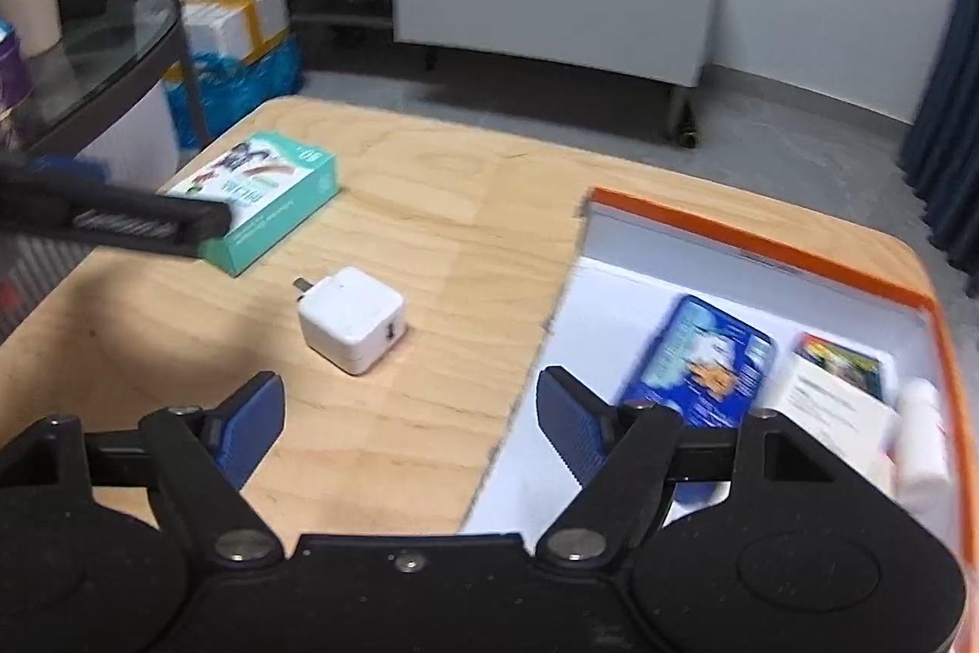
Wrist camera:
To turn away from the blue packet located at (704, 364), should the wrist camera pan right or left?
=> Left.
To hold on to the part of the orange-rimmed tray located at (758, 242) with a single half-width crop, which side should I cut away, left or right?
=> Left.
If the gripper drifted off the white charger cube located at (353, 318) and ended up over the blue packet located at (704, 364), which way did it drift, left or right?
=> Right.
